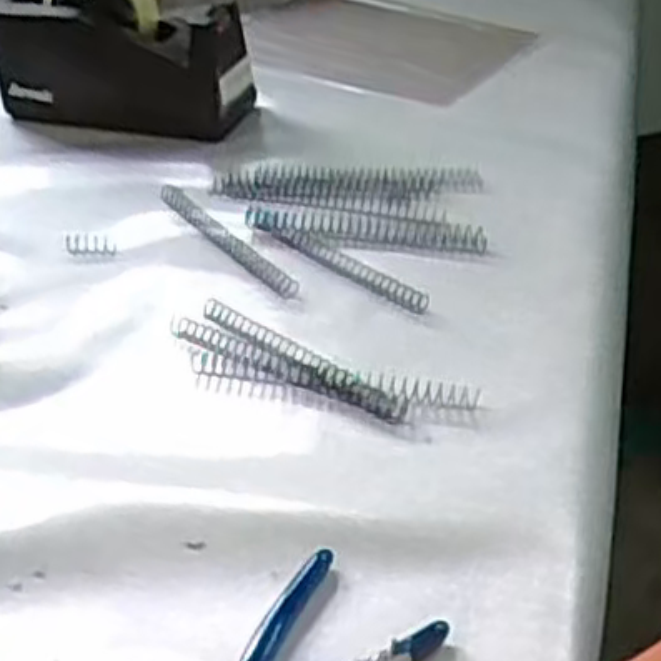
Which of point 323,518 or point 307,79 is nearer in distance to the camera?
point 323,518

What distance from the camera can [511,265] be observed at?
69.2 cm

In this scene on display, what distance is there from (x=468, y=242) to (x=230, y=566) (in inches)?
12.50

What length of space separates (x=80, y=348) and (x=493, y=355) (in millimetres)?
242

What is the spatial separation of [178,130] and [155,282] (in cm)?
24.0

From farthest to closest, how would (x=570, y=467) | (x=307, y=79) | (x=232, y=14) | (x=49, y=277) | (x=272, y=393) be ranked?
(x=307, y=79) > (x=232, y=14) > (x=49, y=277) > (x=272, y=393) > (x=570, y=467)

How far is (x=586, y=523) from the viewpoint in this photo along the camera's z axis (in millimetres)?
498

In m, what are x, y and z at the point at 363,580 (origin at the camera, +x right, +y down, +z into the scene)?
(0.015, 0.110, 0.477)

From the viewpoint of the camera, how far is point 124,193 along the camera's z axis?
0.800 meters

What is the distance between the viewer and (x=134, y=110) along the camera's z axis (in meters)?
0.896

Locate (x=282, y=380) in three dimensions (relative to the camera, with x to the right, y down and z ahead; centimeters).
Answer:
(-2.7, 2.8, 60.7)

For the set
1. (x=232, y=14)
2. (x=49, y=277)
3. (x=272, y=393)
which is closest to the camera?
(x=272, y=393)

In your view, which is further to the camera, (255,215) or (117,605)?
(255,215)

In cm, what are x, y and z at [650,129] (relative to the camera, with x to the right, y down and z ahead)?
(49.3, -31.0, 173.8)

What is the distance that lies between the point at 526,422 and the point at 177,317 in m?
0.219

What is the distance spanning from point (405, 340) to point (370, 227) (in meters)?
0.140

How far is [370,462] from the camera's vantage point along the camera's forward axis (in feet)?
1.786

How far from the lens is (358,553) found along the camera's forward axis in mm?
488

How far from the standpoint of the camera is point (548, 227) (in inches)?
28.89

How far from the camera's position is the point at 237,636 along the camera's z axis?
0.453 meters

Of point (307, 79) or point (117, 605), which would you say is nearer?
point (117, 605)

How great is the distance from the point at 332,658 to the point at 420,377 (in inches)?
7.20

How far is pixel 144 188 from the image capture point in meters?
0.796
